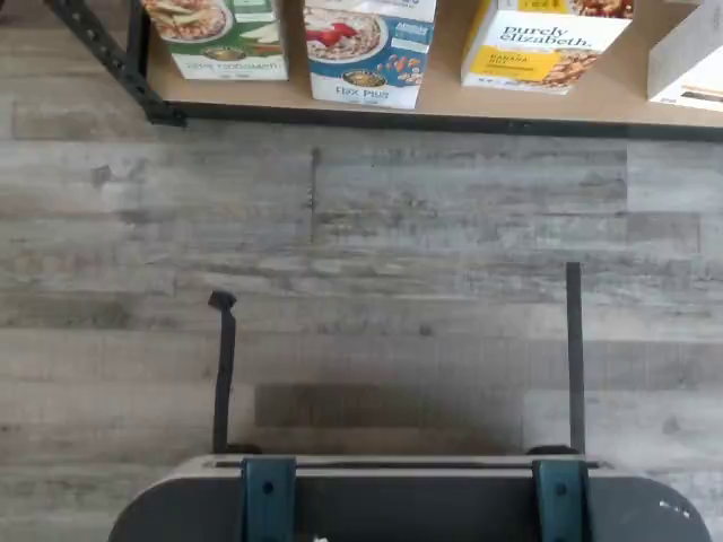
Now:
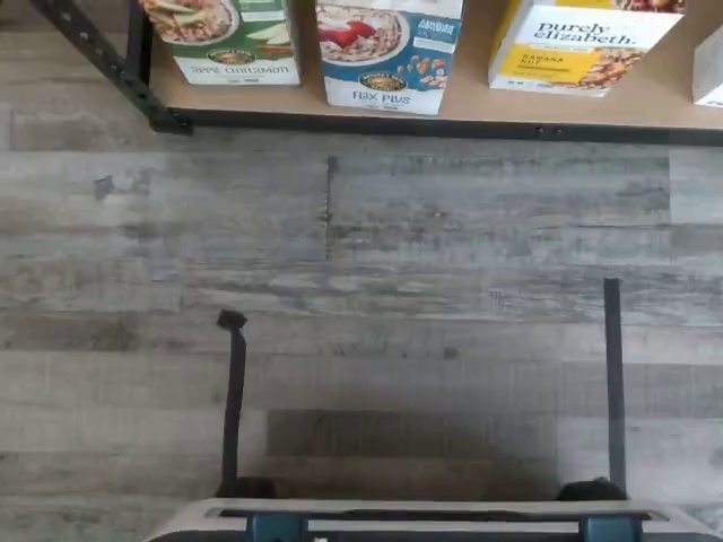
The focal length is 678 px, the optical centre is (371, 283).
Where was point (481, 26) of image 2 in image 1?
[454, 28]
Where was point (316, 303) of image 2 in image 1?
[302, 284]
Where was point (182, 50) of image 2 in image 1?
[179, 47]
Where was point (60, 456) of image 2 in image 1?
[60, 428]
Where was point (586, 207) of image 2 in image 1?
[551, 196]
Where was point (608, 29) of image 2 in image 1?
[566, 33]
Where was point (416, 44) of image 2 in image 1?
[393, 44]
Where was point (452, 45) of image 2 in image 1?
[426, 46]
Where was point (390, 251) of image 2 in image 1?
[370, 236]
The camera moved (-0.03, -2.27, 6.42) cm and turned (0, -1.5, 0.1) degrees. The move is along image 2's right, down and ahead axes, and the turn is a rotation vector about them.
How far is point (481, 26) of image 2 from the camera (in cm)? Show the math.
Match in image 1: (454, 28)
Lens distortion: small
Corrected for the turn = (454, 28) rotated by (0, 1.5, -0.1) degrees = (472, 27)
Parallax in x = 472 - 481 = -9 px, too small to triangulate
Estimated depth ≈ 78.3 cm
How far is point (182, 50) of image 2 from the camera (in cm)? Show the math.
Match in image 1: (179, 47)
Lens distortion: small
Corrected for the turn = (179, 47) rotated by (0, 1.5, -0.1) degrees = (198, 49)
Parallax in x = 198 - 182 = 16 px
Pixels from centre = 198 - 371 = -173 px
Depth = (focal length · move right - pixels from centre · move ahead) / parallax = (678 · (-0.03) - (-173) · 6.42) / 16 = (-20.34 - (-1110.66)) / 16 = 1090.32 / 16 = 68.1 cm
